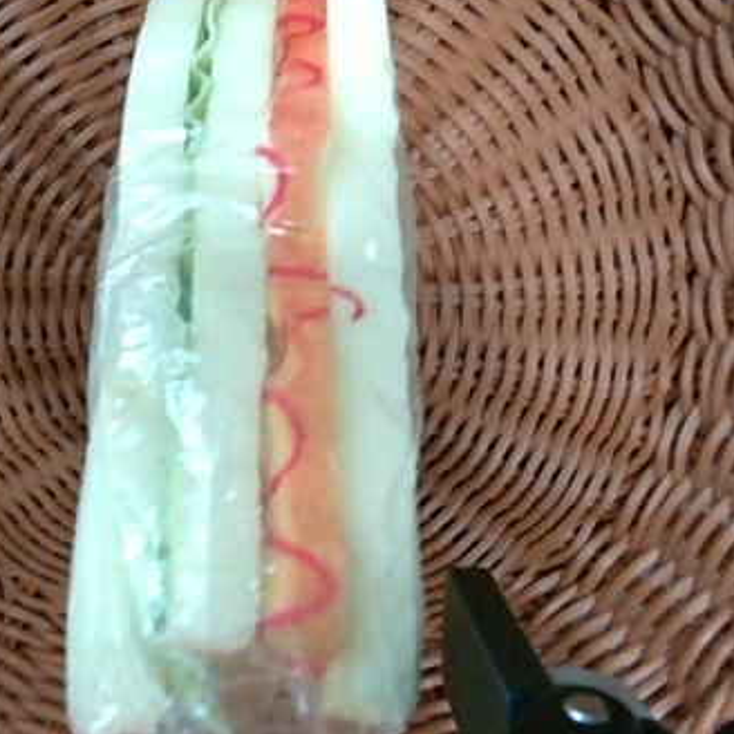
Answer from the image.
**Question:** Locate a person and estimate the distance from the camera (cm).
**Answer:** This image doesn't seem to have a person in it.

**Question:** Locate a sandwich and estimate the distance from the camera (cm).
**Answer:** (245, 361), 13.4 centimetres

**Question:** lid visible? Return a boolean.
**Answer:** false

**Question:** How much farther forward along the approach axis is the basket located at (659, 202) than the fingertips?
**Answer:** It's 5.8 centimetres.

